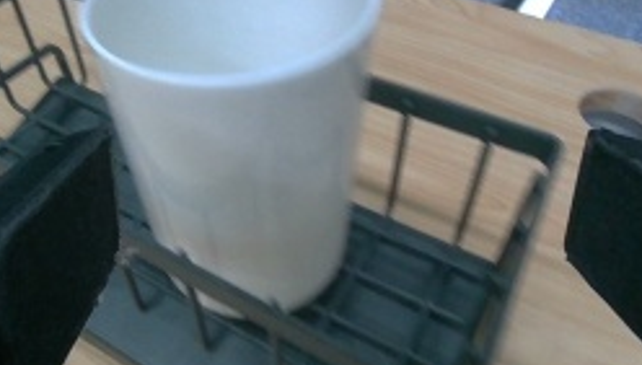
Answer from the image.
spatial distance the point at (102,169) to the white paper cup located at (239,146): 0.043 m.
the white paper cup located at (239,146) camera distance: 0.124 m.
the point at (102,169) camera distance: 0.085 m.
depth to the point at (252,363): 0.207 m.
